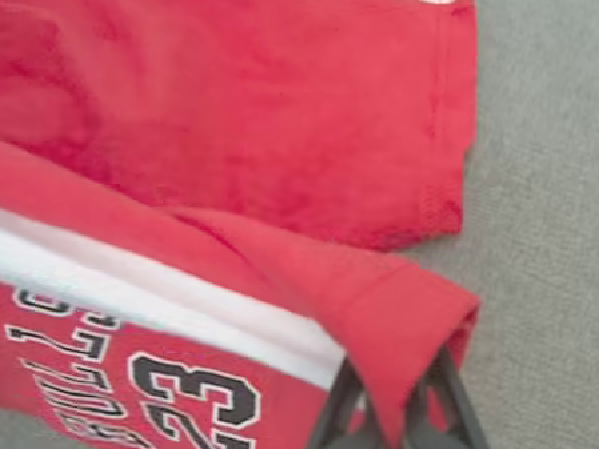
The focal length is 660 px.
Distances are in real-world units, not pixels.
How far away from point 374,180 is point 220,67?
82 mm

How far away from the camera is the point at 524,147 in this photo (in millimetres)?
269

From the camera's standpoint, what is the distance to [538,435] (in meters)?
0.212

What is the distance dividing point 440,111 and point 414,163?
0.091 ft

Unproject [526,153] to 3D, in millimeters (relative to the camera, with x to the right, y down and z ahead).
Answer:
(94, -30, 267)

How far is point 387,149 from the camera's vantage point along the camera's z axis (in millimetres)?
266

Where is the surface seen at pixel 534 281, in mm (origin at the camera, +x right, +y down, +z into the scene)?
(89, 21, 239)

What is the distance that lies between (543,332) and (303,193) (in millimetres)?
106

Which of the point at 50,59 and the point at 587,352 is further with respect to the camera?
the point at 50,59

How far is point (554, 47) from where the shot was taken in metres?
0.297

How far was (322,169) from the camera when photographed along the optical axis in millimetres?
264

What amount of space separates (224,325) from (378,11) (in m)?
0.218

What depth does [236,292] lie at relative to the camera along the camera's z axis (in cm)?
11.9

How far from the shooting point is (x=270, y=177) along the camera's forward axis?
0.266 meters

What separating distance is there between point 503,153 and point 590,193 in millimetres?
39

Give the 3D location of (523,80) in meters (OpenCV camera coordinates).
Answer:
(0.098, -0.064, 0.287)

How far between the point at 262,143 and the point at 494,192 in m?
0.094

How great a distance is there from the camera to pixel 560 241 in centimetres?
24.6

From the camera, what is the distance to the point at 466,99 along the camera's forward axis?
0.276 meters

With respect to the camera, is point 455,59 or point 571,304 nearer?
point 571,304

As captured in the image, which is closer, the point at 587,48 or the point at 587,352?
the point at 587,352
